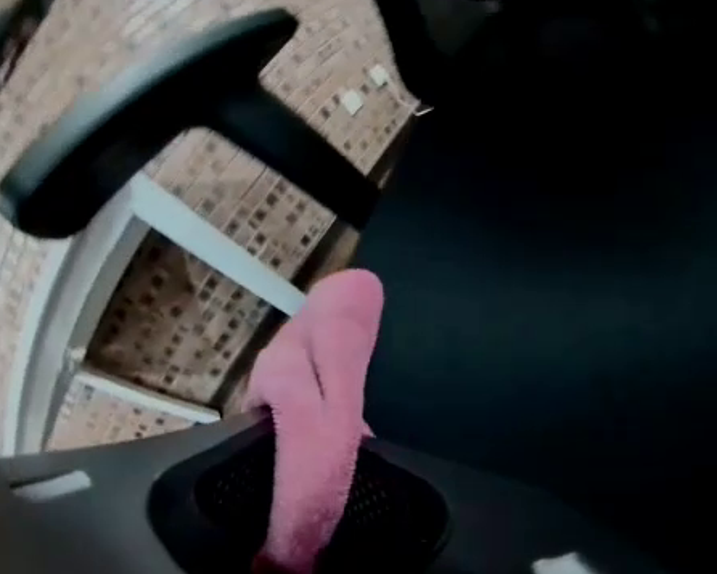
Q: Straight-line distance, the spot at pixel 161,386 to the spot at pixel 131,365 in centimetres? Answer in JSON.
A: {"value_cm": 17.0}
Q: The spot at pixel 161,386 vs the spot at pixel 177,139, which is nearer the lens? Answer in JSON.
A: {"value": "spot at pixel 177,139"}
Q: please estimate depth for the spot at pixel 354,158
In centimetres, please. Answer in JSON.
A: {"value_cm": 107.3}
Q: Estimate the distance between the camera and the spot at pixel 291,211. In centimetres, please. Answer in JSON.
A: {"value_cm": 96.6}
Q: For this image, determine the depth of the spot at pixel 113,227. In centimetres, please. Answer in JSON.
A: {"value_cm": 22.5}
Q: How far from the camera would you say the spot at pixel 131,365 is in centimetres? Answer in JSON.
A: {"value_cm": 70.2}
Q: Quick check: how far is the spot at pixel 177,139 from the spot at pixel 354,158 in centimetres? Answer in JSON.
A: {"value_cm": 75.4}
